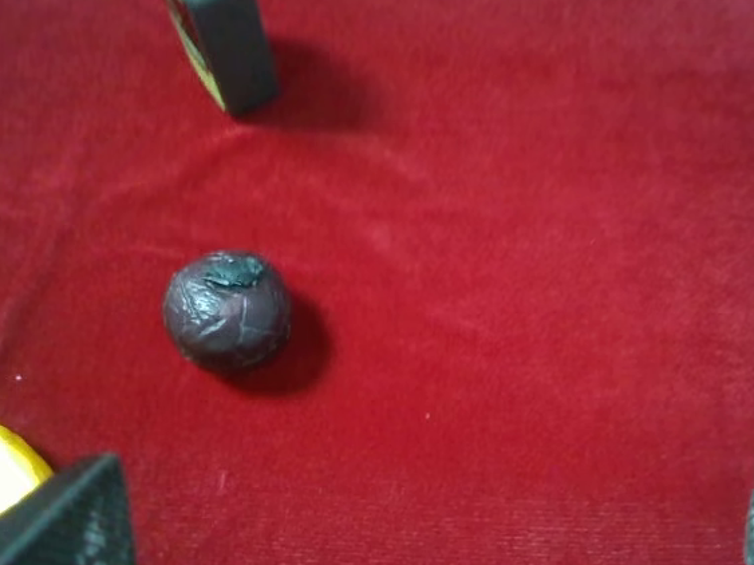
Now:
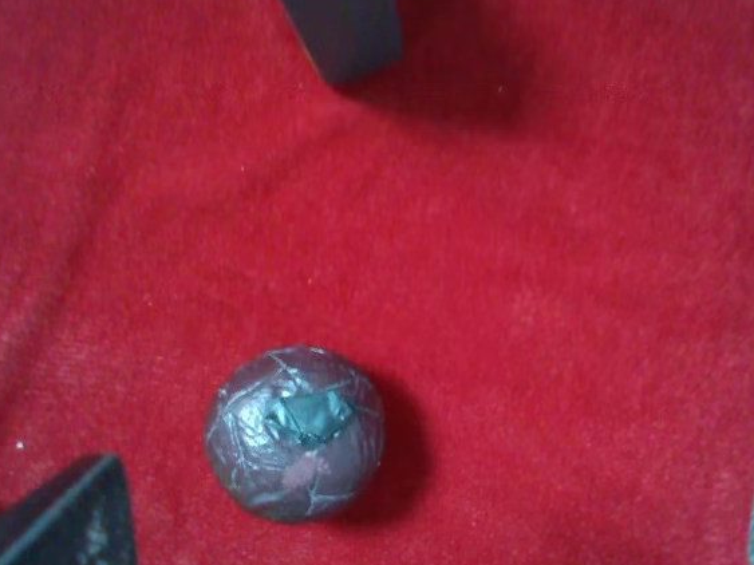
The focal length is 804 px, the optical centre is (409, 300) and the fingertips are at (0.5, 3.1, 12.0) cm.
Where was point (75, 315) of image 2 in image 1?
[61, 282]
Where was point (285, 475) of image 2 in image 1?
[221, 309]
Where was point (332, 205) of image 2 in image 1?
[241, 188]
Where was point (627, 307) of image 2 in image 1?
[451, 223]
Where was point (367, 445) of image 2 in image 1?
[277, 295]
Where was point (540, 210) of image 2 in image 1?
[383, 174]
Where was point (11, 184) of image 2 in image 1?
[12, 203]
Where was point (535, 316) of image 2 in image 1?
[389, 237]
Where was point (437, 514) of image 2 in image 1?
[339, 378]
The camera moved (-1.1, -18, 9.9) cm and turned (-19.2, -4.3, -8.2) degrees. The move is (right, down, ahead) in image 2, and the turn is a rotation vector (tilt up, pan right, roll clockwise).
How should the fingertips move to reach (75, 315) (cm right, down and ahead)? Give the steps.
In image 1: (61, 282)
Lens distortion: small
Without the rotation = (61, 282) rotated by (19.2, 4.3, 8.2) degrees = (134, -44)
Disparity in y = -44 - 315 = -359 px
Pixels from centre = -44 - 300 = -344 px
Depth = (focal length * move down - pixels from centre * move ahead) / disparity = (804 * (-18) - (-344) * 9.9) / (-359) = (-14472 - (-3405.6)) / (-359) = -11066.4 / (-359) = 30.8 cm
Right of the camera = (x - centre x) * depth / focal length = (75 - 409) * 30.8 / 804 = -12.8 cm
Down from the camera = (y - centre y) * depth / focal length = (315 - 300) * 30.8 / 804 = 0.6 cm
Offset = (right, down, depth) - fingertips = (-12.8, 0.6, 30.8) - (0.5, 3.1, 12.0) = (-13.3, -2.5, 18.8) cm
Between the fingers? no
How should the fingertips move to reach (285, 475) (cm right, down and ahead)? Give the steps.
In image 1: (221, 309)
Lens distortion: small
Without the rotation = (221, 309) rotated by (19.2, 4.3, 8.2) degrees = (295, 8)
Disparity in y = 8 - 475 = -467 px
Pixels from centre = 8 - 300 = -292 px
Depth = (focal length * move down - pixels from centre * move ahead) / disparity = (804 * (-18) - (-292) * 9.9) / (-467) = (-14472 - (-2890.8)) / (-467) = -11581.2 / (-467) = 24.8 cm
Right of the camera = (x - centre x) * depth / focal length = (285 - 409) * 24.8 / 804 = -3.8 cm
Down from the camera = (y - centre y) * depth / focal length = (475 - 300) * 24.8 / 804 = 5.4 cm
Offset = (right, down, depth) - fingertips = (-3.8, 5.4, 24.8) - (0.5, 3.1, 12.0) = (-4.3, 2.3, 12.8) cm
Between the fingers? no
